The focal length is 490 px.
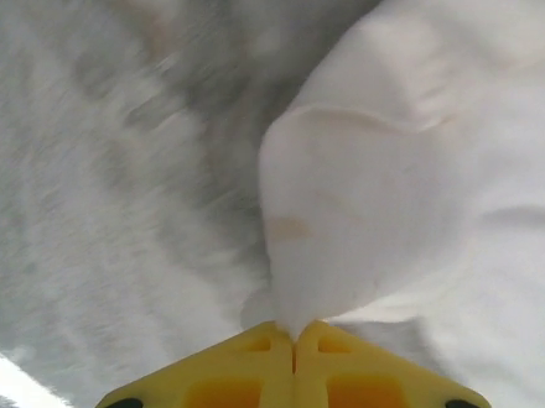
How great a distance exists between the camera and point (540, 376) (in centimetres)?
32.8

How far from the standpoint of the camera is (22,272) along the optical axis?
203 mm

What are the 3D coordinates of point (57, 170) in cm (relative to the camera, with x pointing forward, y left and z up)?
(19.6, 8.6, 1.4)

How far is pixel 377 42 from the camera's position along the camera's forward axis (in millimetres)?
229

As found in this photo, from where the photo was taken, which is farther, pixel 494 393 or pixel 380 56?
pixel 494 393

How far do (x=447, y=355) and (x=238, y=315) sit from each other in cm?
13.8

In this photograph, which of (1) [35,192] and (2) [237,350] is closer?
(2) [237,350]

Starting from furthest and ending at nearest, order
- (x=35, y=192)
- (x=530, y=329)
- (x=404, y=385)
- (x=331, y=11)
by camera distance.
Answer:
(x=530, y=329)
(x=331, y=11)
(x=35, y=192)
(x=404, y=385)

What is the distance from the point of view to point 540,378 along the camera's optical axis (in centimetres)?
32.9

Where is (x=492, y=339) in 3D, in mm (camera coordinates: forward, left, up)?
(305, -137, -85)

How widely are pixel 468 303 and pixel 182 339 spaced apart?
17.1cm

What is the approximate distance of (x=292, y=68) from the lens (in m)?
0.218

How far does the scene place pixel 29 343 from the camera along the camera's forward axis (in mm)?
211

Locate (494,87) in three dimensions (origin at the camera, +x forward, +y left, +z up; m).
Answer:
(0.261, -0.123, 0.065)

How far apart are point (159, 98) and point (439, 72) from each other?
144 mm

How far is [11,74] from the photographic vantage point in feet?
0.596

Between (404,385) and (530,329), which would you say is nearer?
(404,385)

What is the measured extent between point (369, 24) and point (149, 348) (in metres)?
0.183

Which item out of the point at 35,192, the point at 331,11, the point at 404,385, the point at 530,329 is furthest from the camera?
the point at 530,329

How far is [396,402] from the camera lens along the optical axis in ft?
0.228

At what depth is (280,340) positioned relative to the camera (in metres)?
0.083

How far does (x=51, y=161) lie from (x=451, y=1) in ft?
0.661

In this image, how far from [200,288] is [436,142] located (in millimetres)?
147
